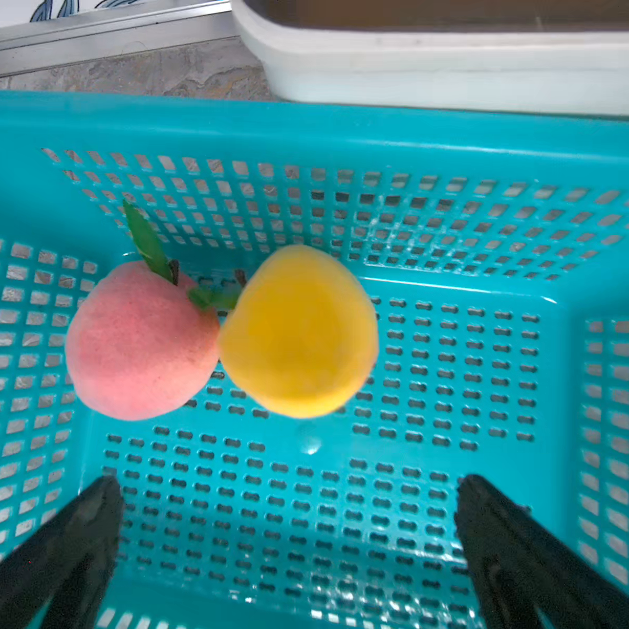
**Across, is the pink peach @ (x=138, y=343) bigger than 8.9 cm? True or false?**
False.

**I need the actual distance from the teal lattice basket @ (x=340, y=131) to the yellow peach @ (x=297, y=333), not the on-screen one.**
Around 7.0 cm.

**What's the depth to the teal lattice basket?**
Around 11.9 cm.

